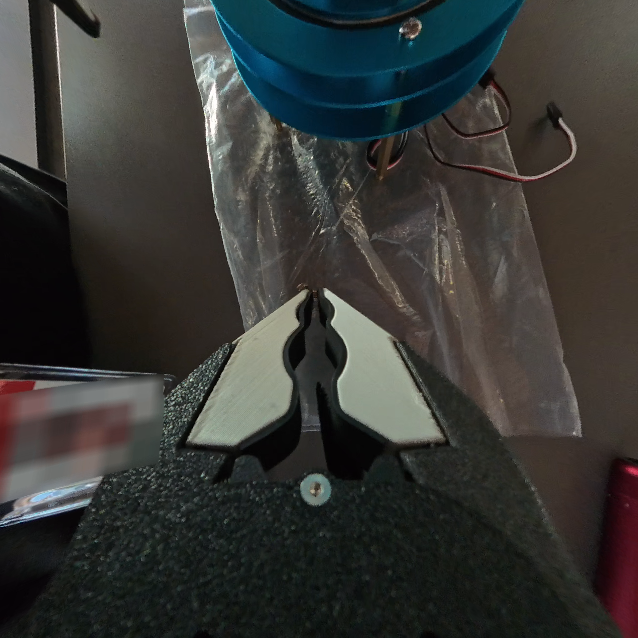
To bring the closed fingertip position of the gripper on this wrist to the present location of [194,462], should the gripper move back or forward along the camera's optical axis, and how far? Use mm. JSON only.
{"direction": "back", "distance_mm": 93}

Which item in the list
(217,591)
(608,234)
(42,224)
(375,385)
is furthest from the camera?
(42,224)

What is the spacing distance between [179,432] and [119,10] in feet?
0.947

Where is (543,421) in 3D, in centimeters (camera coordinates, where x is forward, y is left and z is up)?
(13.4, -11.2, -5.1)

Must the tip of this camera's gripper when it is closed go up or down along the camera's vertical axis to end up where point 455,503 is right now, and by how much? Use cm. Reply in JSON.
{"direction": "down", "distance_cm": 4.9}

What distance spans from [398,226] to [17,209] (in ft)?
0.708

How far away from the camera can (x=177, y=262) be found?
167 mm

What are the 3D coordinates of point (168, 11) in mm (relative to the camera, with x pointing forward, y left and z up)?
(181, 102, 208)

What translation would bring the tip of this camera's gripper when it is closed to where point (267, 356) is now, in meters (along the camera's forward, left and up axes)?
(-0.063, 0.016, -0.028)

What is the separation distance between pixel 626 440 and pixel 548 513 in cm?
5.3

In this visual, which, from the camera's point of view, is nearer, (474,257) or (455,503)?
(455,503)

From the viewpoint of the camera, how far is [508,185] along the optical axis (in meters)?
0.148

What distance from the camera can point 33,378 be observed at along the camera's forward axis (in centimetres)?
11.7

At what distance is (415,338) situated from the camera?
147 millimetres

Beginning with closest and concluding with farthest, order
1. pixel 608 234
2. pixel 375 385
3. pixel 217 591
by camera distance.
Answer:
pixel 217 591 → pixel 375 385 → pixel 608 234

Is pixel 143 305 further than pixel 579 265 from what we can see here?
Yes

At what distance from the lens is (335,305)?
11.6 centimetres

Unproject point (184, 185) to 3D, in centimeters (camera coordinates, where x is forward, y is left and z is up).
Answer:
(17.1, 8.6, 8.5)

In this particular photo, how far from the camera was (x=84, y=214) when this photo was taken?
0.176m

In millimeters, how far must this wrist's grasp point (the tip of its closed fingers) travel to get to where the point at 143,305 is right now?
110

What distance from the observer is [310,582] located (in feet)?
0.133

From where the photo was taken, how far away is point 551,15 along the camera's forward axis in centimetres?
15.4

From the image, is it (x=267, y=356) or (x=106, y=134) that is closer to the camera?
(x=267, y=356)

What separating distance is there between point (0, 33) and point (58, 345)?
7.574 feet

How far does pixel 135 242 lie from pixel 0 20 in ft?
7.675

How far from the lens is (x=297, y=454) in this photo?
0.150 metres

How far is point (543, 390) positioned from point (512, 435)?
0.089 feet
